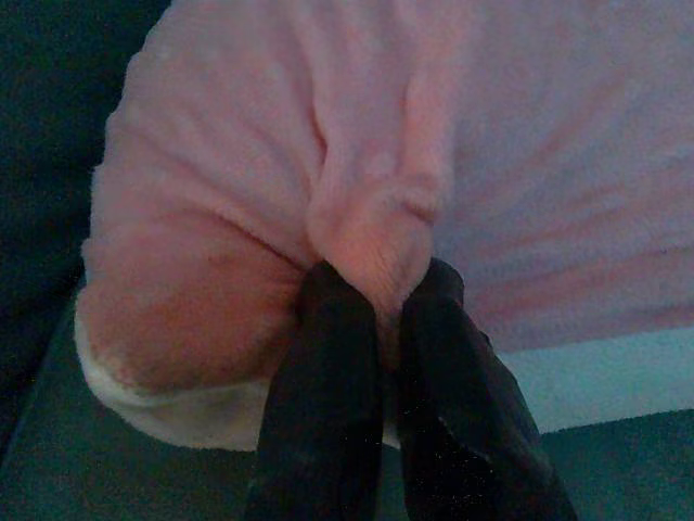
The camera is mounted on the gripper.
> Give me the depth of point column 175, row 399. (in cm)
7.7 centimetres
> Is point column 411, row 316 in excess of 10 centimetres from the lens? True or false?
False
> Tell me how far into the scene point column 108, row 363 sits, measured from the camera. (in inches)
2.9 inches
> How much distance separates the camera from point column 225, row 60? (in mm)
111 millimetres
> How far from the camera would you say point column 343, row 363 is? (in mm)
64 millimetres
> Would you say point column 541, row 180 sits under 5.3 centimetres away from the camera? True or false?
False
